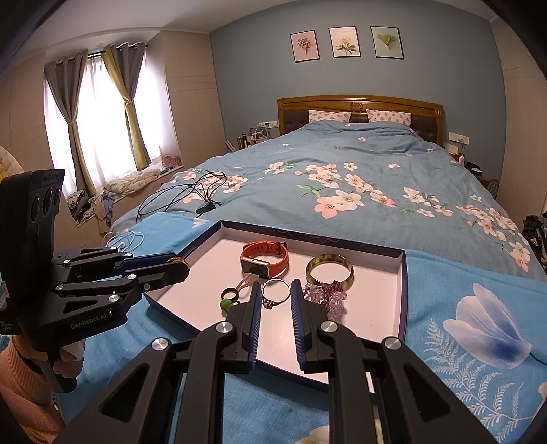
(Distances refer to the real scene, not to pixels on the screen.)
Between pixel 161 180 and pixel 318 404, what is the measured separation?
2.454m

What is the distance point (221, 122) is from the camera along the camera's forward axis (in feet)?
8.497

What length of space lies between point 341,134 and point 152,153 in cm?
221.7

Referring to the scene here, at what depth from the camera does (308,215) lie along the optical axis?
51.0 centimetres

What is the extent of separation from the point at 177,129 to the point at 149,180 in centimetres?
70.4

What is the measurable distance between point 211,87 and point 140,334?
304.3 cm

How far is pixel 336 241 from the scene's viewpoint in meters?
0.275

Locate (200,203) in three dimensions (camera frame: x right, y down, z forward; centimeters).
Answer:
(-29.1, -13.1, 78.8)

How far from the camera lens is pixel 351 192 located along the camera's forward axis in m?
0.590

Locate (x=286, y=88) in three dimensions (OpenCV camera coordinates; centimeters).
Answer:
(13.4, -170.1, 196.9)

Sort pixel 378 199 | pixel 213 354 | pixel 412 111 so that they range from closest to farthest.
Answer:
1. pixel 213 354
2. pixel 378 199
3. pixel 412 111

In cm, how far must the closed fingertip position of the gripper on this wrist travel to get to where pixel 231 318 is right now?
4.7

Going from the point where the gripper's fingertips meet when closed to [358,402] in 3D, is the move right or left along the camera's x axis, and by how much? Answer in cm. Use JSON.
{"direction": "right", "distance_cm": 2.2}

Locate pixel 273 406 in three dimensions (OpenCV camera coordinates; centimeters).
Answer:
(-0.1, 14.4, 13.5)

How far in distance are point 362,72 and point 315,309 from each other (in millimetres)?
2341

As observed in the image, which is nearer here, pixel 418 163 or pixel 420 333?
pixel 420 333

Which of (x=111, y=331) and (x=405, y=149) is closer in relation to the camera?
(x=111, y=331)

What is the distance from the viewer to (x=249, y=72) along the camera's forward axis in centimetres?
202.2

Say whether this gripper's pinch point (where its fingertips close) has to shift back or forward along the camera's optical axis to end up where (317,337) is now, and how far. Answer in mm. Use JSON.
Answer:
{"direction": "back", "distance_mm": 53}

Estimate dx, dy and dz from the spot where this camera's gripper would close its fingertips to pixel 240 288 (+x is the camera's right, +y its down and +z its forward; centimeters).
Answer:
(-4.4, 2.9, 12.8)

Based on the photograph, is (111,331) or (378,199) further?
(378,199)

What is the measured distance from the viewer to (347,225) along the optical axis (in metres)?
0.468

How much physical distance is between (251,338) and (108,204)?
2.222 m

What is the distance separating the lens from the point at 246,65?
1.967 m

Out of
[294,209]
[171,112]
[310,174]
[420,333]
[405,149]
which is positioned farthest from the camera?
[171,112]

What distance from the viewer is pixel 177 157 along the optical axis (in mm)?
2244

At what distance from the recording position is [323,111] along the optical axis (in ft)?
6.015
